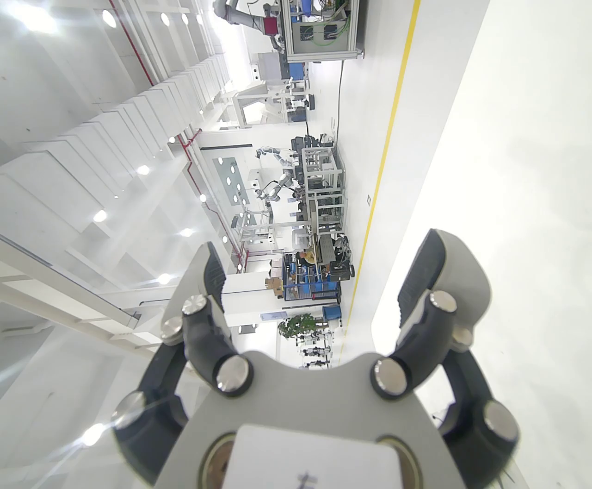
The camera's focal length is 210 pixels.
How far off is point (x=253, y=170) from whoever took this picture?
643 centimetres.

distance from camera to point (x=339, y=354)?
615 centimetres.

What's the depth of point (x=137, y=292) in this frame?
423 centimetres.

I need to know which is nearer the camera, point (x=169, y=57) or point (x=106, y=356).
Point (x=106, y=356).

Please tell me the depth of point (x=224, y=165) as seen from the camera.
642 centimetres.

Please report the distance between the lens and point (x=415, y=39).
148 centimetres.

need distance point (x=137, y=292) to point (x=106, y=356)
141 centimetres.

